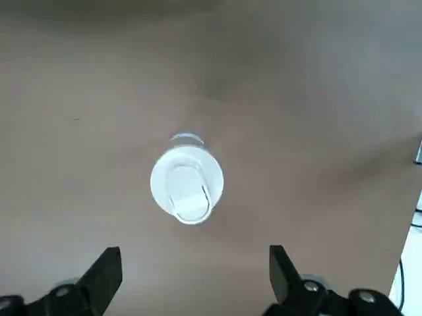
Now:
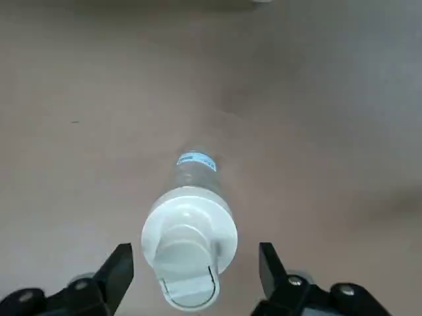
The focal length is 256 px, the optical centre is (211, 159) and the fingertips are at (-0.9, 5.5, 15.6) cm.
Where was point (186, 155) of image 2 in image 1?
[177, 137]
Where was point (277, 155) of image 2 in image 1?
[257, 132]
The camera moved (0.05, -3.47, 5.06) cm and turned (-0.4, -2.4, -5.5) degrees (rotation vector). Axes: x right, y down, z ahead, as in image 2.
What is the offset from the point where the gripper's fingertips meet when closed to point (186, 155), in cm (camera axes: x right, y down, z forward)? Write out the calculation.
In image 1: (177, 137)
Lens distortion: small
Without the rotation = (177, 137) rotated by (0.4, 2.4, 5.5) degrees = (190, 133)
Shift in y = 133 - 155 = -22 px
Pixels from centre = 133 - 159 = -26 px
Depth = (focal length * move down - pixels from centre * move ahead) / shift = (256 * (-3.47) - (-26) * 5.06) / (-22) = (-888.32 - (-131.56)) / (-22) = -756.76 / (-22) = 34.4 cm
Right of the camera = (x - centre x) * depth / focal length = (186 - 211) * 34.4 / 256 = -3.4 cm
Down from the camera = (y - centre y) * depth / focal length = (155 - 159) * 34.4 / 256 = -0.5 cm
From the fingertips = (right, down, depth) - fingertips = (-3.4, -0.5, 34.4) - (-0.9, 5.5, 15.6) = (-2.5, -6.0, 18.8) cm
Between the fingers? no
